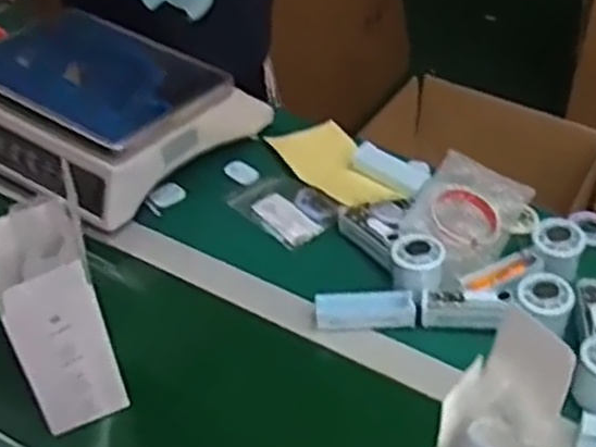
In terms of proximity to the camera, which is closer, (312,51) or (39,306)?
(39,306)

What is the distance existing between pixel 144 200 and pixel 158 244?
0.058 m

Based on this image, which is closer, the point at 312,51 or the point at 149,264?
the point at 149,264

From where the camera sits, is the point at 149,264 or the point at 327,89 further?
the point at 327,89

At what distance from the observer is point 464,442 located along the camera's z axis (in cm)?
54.0

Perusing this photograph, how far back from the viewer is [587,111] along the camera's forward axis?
77.39 inches

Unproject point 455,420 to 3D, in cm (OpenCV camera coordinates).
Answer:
(10.5, 13.3, 52.0)

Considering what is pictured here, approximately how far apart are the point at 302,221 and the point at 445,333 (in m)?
0.232

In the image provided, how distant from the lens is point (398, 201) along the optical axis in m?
0.975

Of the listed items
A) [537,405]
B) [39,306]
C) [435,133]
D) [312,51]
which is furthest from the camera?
[312,51]

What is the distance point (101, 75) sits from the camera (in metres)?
1.051

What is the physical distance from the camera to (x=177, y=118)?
94.2 cm

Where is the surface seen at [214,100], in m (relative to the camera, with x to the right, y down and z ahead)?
(-0.096, -0.145, 0.972)

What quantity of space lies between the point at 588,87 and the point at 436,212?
1.227 metres

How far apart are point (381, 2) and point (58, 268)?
1892 millimetres

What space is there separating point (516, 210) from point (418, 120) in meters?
0.688

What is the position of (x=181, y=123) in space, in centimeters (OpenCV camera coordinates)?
(-13.1, -11.4, 94.3)

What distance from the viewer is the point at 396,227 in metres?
0.911

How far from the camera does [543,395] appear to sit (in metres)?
0.482

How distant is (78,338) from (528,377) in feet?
1.263

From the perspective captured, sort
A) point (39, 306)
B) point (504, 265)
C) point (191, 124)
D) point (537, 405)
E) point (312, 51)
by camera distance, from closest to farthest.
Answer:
point (537, 405) → point (39, 306) → point (504, 265) → point (191, 124) → point (312, 51)

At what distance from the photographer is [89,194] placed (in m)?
0.918

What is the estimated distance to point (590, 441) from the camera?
27.58 inches
